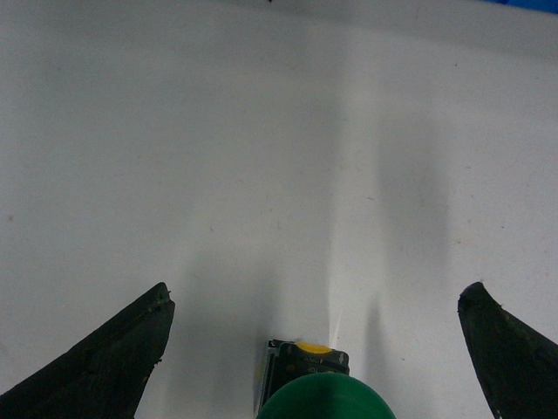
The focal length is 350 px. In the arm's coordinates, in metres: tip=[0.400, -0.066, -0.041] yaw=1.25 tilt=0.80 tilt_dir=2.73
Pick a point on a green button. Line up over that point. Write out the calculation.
Green button: at (316, 391)
Spot straight below the gripper: (294, 301)
Offset right in the image ≈ -0.002 m
Offset up in the image ≈ -0.024 m
Image right, in the arm's axes = (cos(yaw), sin(yaw)) = (cos(1.25), sin(1.25)) = (0.315, 0.949)
Image up, in the arm's axes = (-sin(yaw), cos(yaw)) = (-0.949, 0.315)
Move = offset right · image right + offset up · image up = -0.002 · (0.315, 0.949) + (-0.024) · (-0.949, 0.315) = (0.022, -0.009) m
Target = tip + move = (0.400, -0.066) + (0.022, -0.009) = (0.422, -0.075) m
Distance to move = √(0.022² + (-0.009)²) = 0.024 m
Already lined up (within 0.02 m)? 0.024 ≥ 0.02, so no
